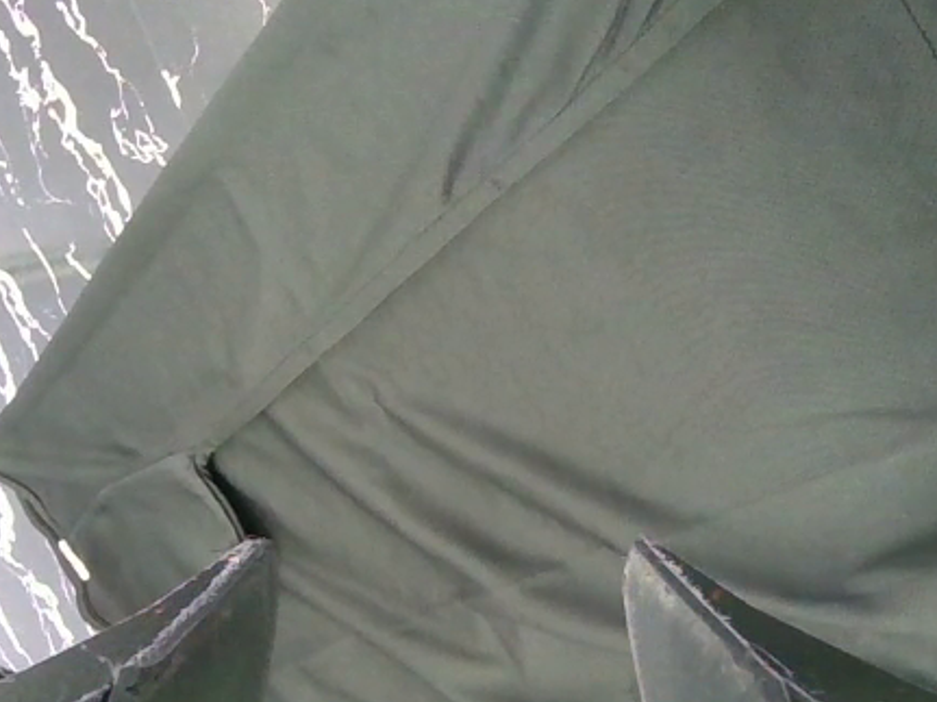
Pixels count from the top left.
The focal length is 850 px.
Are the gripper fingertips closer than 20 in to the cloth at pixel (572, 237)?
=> Yes.
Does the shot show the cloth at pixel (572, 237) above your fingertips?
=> Yes.
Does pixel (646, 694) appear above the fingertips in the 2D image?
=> No.
